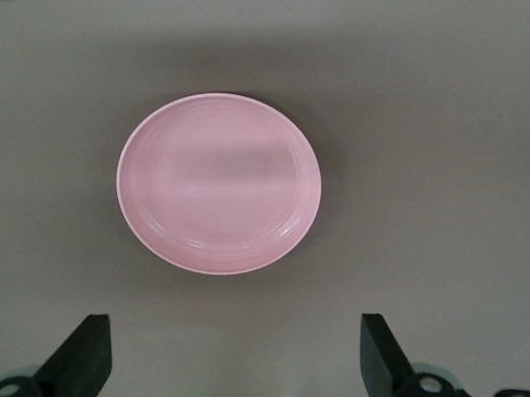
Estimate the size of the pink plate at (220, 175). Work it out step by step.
True span ≈ 19.7 cm
Opposite edges: (117, 183), (320, 183)
Apparent span = 320 − 117 = 203 px
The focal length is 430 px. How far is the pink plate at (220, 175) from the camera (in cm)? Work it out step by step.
Distance from the camera = focal length × true span ÷ apparent span = 430 × 19.7 ÷ 203 = 41.7 cm
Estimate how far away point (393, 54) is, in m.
0.39
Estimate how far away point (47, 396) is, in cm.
11.0
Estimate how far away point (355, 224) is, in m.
0.46
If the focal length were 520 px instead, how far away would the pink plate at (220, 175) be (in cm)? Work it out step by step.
Distance from the camera = focal length × true span ÷ apparent span = 520 × 19.7 ÷ 203 = 50.5 cm
